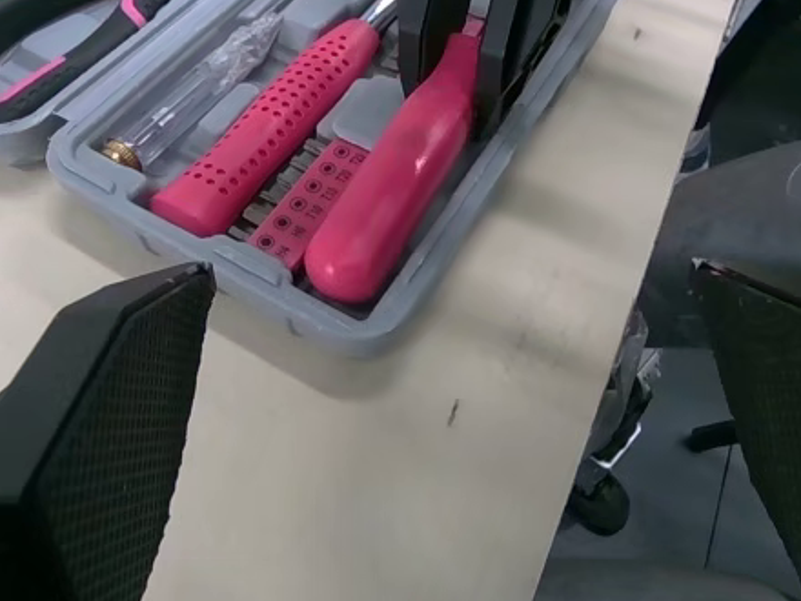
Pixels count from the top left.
the perforated pink handle at column 204, row 201 measured width: 2.0 cm.
depth of the perforated pink handle at column 204, row 201: 19.6 cm.
